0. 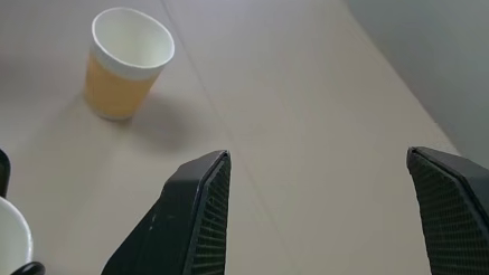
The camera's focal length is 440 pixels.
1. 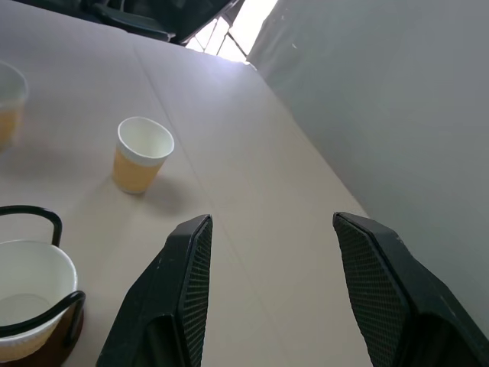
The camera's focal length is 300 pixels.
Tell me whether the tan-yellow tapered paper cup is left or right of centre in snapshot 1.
left
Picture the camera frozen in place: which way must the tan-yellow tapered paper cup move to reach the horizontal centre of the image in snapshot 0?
right
